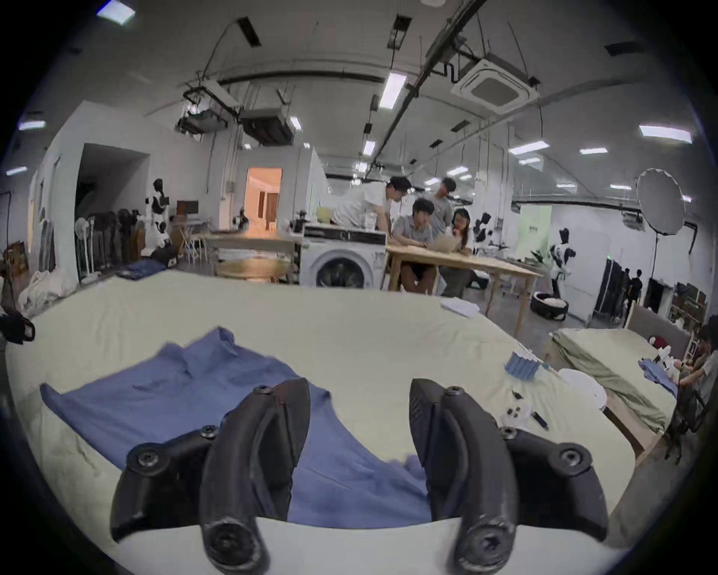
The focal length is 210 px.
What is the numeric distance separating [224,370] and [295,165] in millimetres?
6476

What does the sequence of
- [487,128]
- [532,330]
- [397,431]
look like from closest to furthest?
[397,431] < [532,330] < [487,128]

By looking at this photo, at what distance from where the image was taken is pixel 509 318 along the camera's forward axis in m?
2.50

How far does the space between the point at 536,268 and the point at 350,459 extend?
4515 mm

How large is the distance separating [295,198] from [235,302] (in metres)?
5.85

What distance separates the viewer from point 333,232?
4.545 ft

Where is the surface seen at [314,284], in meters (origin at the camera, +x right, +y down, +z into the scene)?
(-0.315, -0.024, 1.494)

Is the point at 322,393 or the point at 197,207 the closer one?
the point at 322,393

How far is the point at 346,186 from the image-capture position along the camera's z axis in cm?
836.1

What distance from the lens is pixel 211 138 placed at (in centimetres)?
407.3

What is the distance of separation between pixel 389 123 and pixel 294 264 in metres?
7.92

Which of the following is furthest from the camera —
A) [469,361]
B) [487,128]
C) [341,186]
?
[341,186]

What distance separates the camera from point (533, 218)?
360.3 centimetres

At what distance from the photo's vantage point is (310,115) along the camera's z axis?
615.4 centimetres

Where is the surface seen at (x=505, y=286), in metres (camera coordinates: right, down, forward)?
(3.382, -0.017, 4.185)

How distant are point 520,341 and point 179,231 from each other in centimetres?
601.3

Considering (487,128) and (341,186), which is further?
(341,186)

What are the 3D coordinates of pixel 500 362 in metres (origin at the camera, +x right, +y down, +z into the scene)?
(0.417, 0.220, 0.513)

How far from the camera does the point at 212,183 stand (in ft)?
15.00

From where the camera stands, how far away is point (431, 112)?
5219mm

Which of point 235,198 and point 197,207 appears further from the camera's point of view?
point 235,198

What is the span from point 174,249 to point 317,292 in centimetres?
359.9

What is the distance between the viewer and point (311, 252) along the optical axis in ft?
4.63
